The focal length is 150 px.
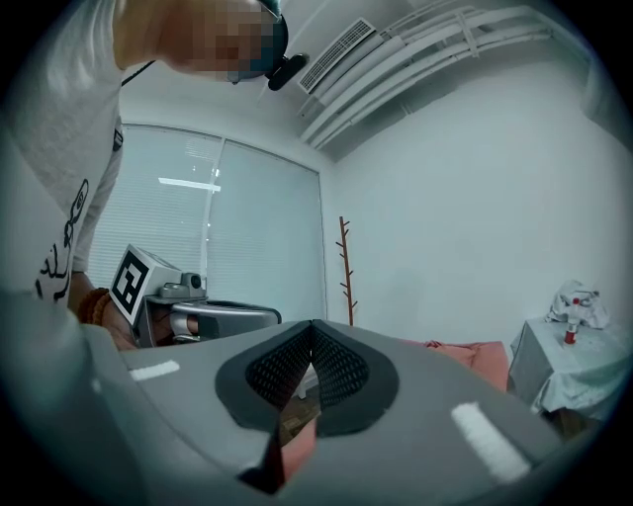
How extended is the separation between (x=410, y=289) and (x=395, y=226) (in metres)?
0.537

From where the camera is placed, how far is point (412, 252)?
1.064 metres

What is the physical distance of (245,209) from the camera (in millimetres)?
1062

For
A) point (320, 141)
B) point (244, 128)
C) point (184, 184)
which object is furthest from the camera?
point (320, 141)

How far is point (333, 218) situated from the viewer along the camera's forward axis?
1.647 metres

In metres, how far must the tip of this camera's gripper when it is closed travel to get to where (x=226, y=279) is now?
1.024

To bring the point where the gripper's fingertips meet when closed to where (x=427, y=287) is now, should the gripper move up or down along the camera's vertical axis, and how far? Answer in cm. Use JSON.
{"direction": "down", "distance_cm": 22.1}

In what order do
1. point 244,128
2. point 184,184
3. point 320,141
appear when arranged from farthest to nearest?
point 320,141, point 244,128, point 184,184

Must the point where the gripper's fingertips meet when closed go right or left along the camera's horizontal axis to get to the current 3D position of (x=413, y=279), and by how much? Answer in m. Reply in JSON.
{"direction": "right", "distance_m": 0.785}

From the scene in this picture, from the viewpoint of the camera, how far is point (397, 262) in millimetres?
1167

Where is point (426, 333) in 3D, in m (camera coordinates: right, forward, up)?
(0.861, 0.909, -0.641)

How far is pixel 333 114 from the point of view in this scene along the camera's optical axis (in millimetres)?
1236

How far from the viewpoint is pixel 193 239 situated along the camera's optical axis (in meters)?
0.813

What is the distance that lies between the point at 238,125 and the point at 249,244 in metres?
1.141

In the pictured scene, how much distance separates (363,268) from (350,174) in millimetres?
1070

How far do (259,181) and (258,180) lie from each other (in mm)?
12

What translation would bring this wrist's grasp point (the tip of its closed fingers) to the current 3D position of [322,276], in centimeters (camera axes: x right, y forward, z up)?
(8.2, 135.8, -20.0)

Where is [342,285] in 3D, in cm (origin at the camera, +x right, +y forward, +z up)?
(26.3, 140.1, -33.1)

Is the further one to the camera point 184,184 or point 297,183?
point 297,183

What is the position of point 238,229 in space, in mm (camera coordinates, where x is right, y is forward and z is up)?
(-557, 1015, 154)

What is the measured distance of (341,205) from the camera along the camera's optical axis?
66.35 inches

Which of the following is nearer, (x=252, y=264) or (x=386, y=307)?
(x=252, y=264)

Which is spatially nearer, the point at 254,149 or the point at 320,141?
the point at 254,149

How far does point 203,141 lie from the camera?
858mm

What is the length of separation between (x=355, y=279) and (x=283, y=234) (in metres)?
0.843

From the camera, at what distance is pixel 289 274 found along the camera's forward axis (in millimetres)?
1237

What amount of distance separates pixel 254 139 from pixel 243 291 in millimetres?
1329
